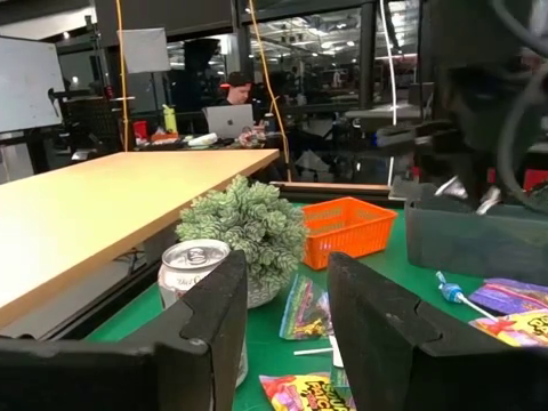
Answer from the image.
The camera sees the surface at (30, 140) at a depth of 3187 mm.
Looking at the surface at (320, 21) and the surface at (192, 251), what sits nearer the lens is the surface at (192, 251).
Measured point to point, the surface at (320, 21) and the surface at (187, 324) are 3619 mm apart.
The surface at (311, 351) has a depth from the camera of 357 mm.
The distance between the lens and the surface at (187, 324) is 63 mm.
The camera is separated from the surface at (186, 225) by 413 mm.
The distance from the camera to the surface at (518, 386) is 42 mm.
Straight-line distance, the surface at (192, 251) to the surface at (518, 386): 274 mm.
